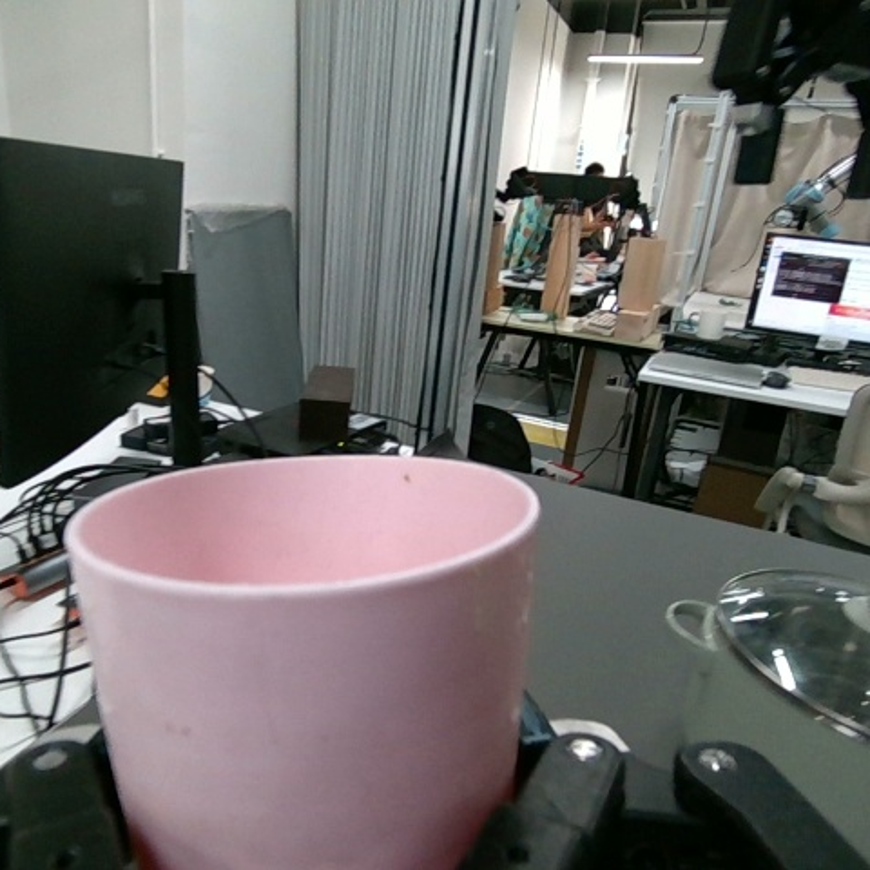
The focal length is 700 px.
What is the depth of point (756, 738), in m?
0.504
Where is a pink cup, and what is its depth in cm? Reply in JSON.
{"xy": [316, 653], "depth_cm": 8.2}
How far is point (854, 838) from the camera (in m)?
0.463
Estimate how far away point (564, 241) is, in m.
2.722
